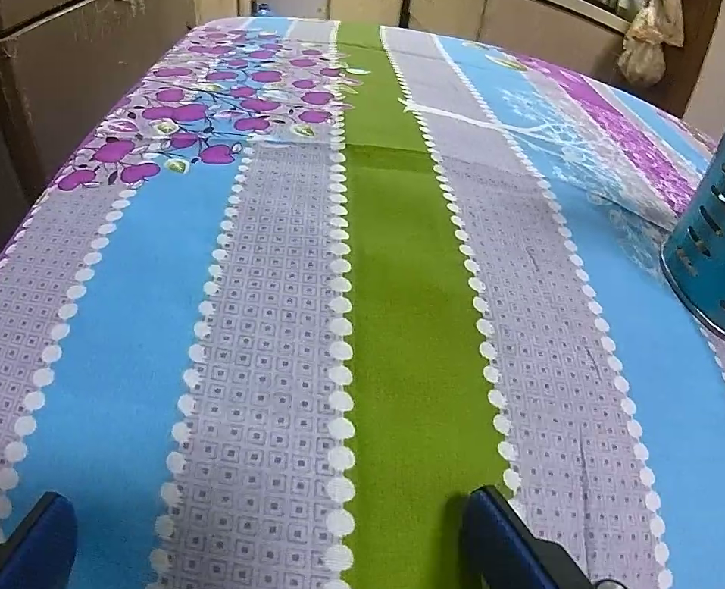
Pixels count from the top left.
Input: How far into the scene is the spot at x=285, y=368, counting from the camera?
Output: Approximately 5.3 inches.
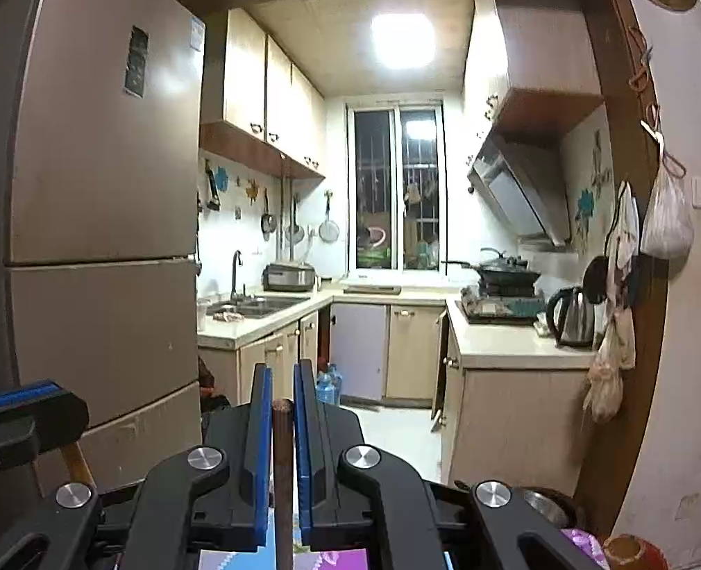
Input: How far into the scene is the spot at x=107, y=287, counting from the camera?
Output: Approximately 30.6 inches.
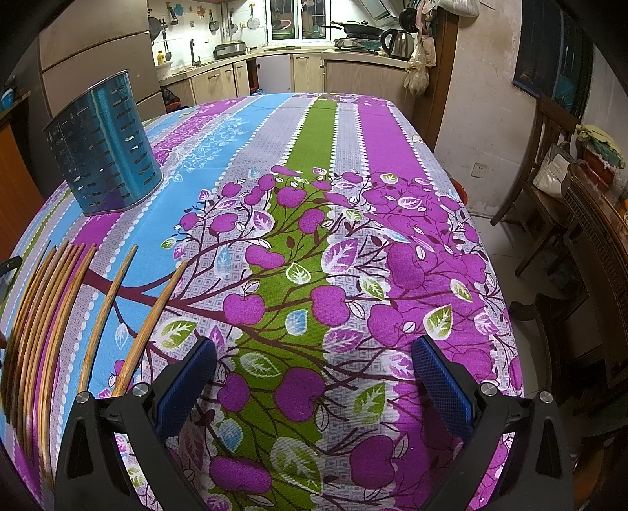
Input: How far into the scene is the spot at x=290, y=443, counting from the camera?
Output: Approximately 3.3 inches.
